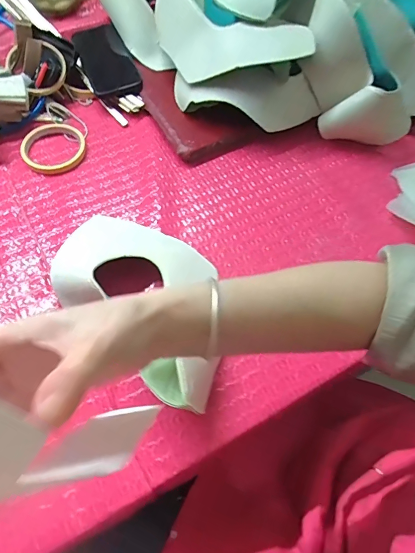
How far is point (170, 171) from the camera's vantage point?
532mm

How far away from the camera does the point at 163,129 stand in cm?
56.7

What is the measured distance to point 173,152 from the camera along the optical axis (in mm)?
544

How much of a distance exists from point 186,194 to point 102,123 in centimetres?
19.8

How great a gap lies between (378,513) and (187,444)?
0.24 meters

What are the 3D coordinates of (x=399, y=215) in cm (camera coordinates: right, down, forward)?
(23.5, -7.5, 49.1)

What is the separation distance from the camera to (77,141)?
1.821ft

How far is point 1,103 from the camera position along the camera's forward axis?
53.1 centimetres

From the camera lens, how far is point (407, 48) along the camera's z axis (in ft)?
1.77

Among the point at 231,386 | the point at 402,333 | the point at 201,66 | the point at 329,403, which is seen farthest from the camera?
the point at 201,66

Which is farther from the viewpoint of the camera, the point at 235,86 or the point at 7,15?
the point at 7,15

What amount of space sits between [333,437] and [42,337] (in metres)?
0.46

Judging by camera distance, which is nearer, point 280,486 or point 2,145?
point 280,486

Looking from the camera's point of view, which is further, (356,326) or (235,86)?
(235,86)

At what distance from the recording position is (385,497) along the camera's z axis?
433 millimetres

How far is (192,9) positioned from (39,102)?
26.5cm

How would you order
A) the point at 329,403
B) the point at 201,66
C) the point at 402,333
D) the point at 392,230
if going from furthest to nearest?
1. the point at 201,66
2. the point at 329,403
3. the point at 392,230
4. the point at 402,333

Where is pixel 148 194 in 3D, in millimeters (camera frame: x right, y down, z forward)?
(-80, -110, 507)

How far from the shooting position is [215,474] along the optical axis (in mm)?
487

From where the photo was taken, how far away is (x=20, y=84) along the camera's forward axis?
1.769 ft

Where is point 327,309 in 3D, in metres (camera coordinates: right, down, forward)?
(0.083, 0.024, 0.273)

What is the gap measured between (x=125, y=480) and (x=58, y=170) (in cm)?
40.7

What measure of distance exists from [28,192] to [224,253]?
28.0cm
